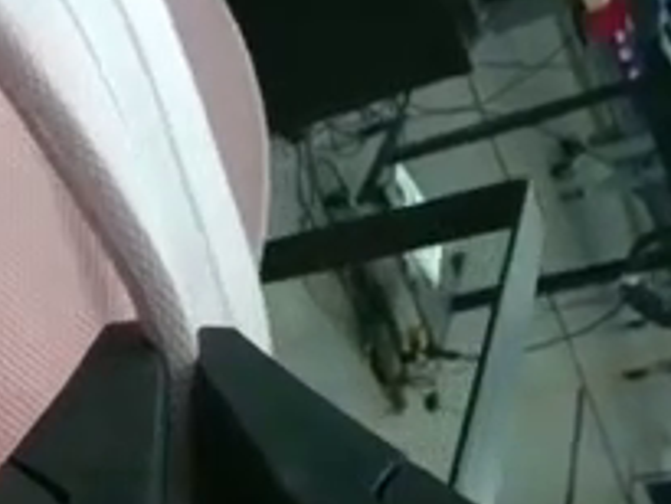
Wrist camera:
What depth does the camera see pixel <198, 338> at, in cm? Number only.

10.1

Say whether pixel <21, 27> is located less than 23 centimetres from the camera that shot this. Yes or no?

yes

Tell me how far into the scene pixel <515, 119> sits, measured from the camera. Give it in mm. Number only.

3000

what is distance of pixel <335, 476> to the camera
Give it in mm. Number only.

76

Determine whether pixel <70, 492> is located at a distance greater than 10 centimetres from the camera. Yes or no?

no

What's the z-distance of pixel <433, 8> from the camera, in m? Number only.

2.340

